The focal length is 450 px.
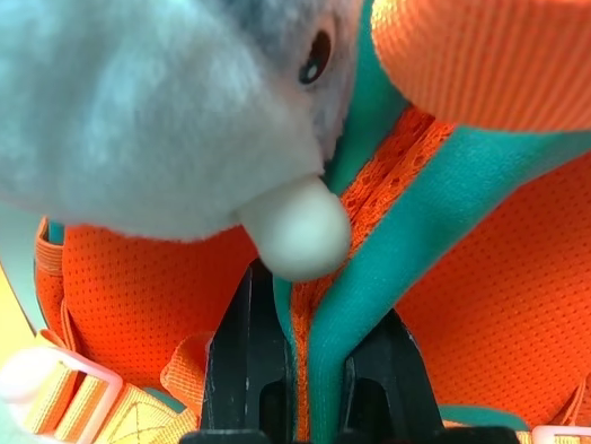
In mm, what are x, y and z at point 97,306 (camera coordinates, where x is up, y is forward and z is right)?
(-27, 136, -63)

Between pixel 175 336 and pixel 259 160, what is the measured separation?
0.09m

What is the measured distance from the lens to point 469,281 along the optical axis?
11.6 cm

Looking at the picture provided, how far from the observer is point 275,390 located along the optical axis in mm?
78

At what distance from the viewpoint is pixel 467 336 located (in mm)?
123

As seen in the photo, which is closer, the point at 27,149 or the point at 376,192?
the point at 27,149

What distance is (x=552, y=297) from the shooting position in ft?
0.39

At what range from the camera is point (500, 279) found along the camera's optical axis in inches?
4.60

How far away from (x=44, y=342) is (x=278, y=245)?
0.11m

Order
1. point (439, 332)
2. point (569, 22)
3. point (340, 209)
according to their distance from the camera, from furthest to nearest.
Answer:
point (439, 332) → point (340, 209) → point (569, 22)

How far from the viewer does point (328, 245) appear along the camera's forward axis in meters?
0.07

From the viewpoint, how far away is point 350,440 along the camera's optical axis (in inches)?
2.50

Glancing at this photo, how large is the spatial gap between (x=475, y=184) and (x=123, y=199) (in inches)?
2.11

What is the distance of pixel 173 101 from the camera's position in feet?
0.20

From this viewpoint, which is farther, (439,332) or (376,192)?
(439,332)

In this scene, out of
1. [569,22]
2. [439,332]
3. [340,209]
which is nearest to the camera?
[569,22]

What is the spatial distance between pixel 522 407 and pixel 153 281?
0.12m

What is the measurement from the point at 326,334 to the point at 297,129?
1.53 inches

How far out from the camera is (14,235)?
0.939ft

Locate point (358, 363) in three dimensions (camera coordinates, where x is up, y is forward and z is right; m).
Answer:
(-0.026, 0.081, 0.011)

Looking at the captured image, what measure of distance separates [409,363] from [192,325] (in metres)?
0.07

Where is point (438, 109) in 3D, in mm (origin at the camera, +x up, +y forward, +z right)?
(15, 60, 19)

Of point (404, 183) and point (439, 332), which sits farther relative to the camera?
point (439, 332)
